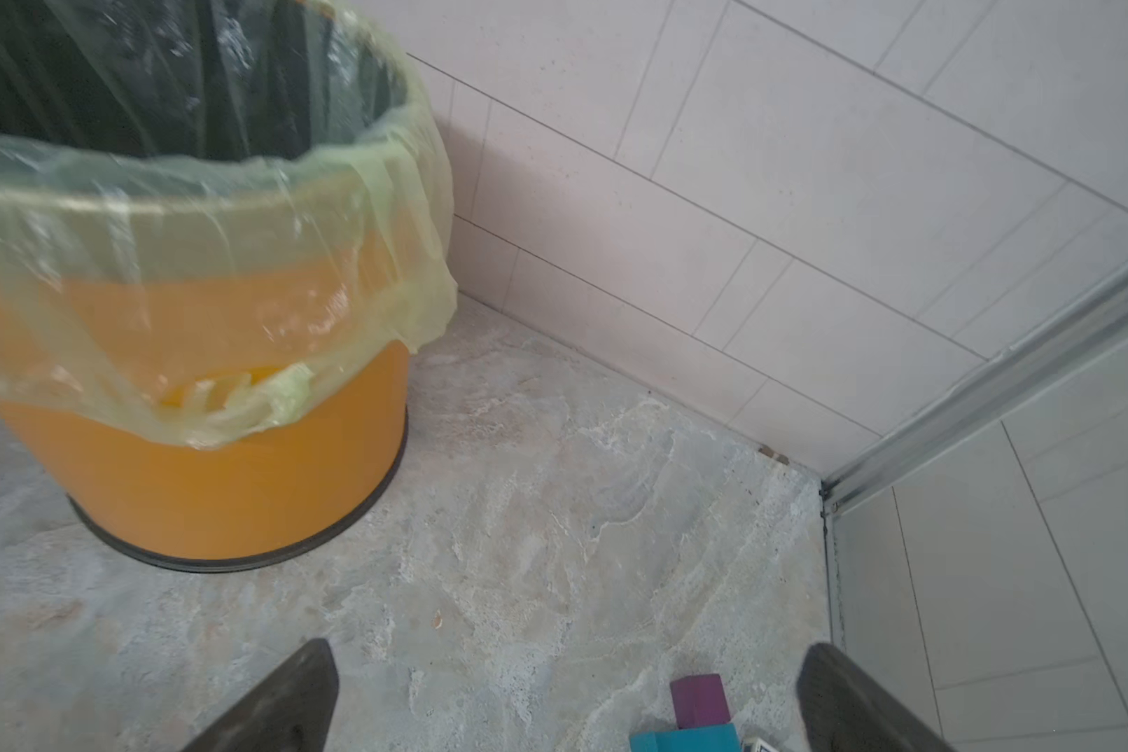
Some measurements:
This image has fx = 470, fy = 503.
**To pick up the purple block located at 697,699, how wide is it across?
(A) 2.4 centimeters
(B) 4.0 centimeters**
(B) 4.0 centimeters

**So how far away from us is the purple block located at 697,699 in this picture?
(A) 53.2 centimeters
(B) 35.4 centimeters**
(B) 35.4 centimeters

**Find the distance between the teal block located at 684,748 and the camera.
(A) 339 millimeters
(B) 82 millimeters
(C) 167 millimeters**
(A) 339 millimeters

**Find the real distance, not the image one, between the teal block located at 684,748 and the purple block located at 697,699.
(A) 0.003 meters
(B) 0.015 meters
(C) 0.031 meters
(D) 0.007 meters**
(C) 0.031 meters

